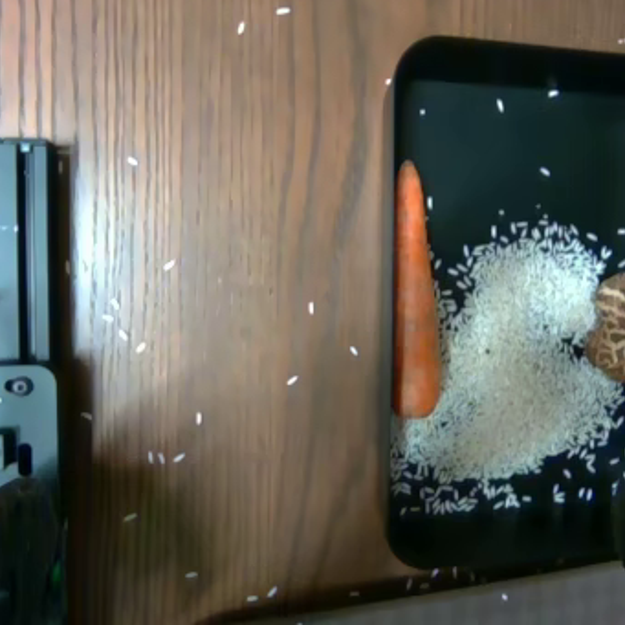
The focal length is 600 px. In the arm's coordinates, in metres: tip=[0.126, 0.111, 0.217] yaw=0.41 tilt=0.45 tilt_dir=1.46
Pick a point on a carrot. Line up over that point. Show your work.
Carrot: pixel (418, 358)
Where the gripper would land: (235, 329)
Offset right in the image ≈ 0.093 m
Offset up in the image ≈ -0.013 m
Image right, in the arm's axes = (cos(yaw), sin(yaw)) = (cos(0.41), sin(0.41)) = (0.917, 0.399)
Image up, in the arm's axes = (-sin(yaw), cos(yaw)) = (-0.399, 0.917)
Move = offset right × image right + offset up × image up = 0.093 × (0.917, 0.399) + (-0.013) × (-0.399, 0.917) = (0.090, 0.025) m
New position = tip + move = (0.126, 0.111) + (0.090, 0.025) = (0.216, 0.136) m
Distance to move = √(0.090² + 0.025²) = 0.093 m
Lined up to begin with (within 0.02 m)? 0.093 ≥ 0.02, so no
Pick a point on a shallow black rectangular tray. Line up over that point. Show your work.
Shallow black rectangular tray: pixel (618, 132)
Where the gripper would land: (235, 329)
Offset right in the image ≈ 0.224 m
Offset up in the image ≈ 0.114 m
Image right, in the arm's axes = (cos(yaw), sin(yaw)) = (cos(0.41), sin(0.41)) = (0.917, 0.399)
Image up, in the arm's axes = (-sin(yaw), cos(yaw)) = (-0.399, 0.917)
Move = offset right × image right + offset up × image up = 0.224 × (0.917, 0.399) + 0.114 × (-0.399, 0.917) = (0.160, 0.194) m
New position = tip + move = (0.126, 0.111) + (0.160, 0.194) = (0.286, 0.305) m
Distance to move = √(0.160² + 0.194²) = 0.251 m
Lined up to begin with (within 0.02 m)? 0.251 ≥ 0.02, so no
